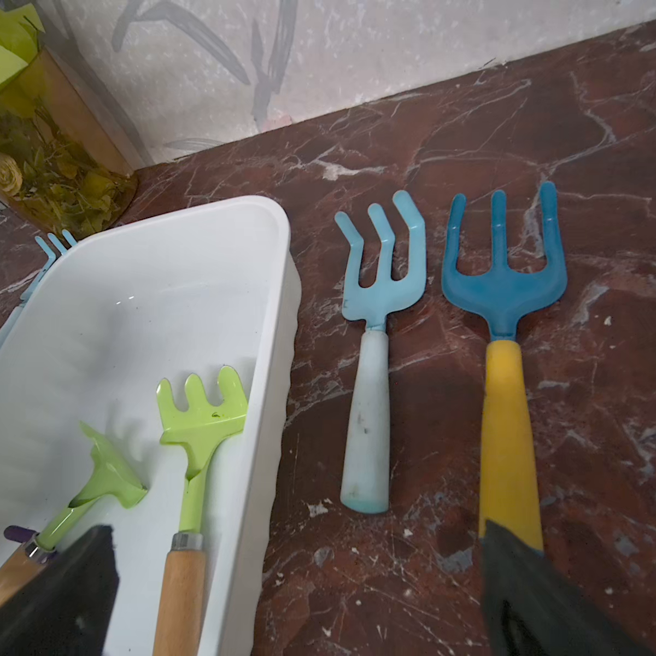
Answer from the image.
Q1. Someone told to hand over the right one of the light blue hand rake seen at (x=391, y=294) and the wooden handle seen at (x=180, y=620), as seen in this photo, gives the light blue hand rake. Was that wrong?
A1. no

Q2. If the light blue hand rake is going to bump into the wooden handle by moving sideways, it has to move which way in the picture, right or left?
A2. left

